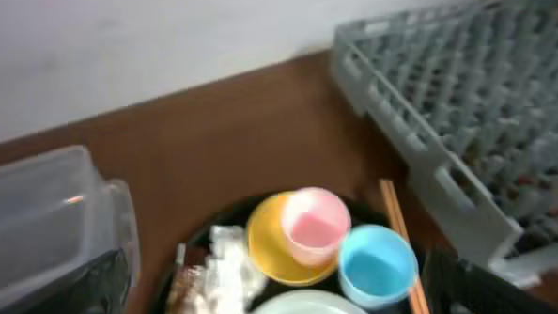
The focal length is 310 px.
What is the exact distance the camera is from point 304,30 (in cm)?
67.7

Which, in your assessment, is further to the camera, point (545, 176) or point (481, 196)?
point (545, 176)

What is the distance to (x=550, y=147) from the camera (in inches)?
18.89

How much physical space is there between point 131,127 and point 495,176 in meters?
0.641

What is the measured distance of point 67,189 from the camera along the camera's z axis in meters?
0.462

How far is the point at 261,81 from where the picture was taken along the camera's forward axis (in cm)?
66.7

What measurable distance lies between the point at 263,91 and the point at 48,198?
1.375ft

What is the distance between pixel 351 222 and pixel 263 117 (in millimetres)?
266

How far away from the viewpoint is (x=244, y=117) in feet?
1.943

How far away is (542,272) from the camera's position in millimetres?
371

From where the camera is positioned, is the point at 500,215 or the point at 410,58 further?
the point at 410,58

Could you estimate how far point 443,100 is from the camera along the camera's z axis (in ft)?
1.868

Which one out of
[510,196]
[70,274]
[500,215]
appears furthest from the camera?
[510,196]

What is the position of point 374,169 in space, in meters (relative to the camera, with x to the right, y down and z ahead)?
(0.154, 0.020, 0.493)

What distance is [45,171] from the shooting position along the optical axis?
16.82 inches

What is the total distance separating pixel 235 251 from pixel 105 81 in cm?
44.1

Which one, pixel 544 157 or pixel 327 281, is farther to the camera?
pixel 544 157

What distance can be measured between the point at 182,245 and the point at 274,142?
235 mm

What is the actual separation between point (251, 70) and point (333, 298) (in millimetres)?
514

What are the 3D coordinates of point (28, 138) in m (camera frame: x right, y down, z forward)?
(-0.492, -0.036, 0.593)

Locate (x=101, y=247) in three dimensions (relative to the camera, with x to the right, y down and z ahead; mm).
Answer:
(-212, 108, 363)

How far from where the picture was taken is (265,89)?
25.44 inches

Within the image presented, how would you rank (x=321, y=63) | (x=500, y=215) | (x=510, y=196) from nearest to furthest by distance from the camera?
(x=500, y=215)
(x=510, y=196)
(x=321, y=63)
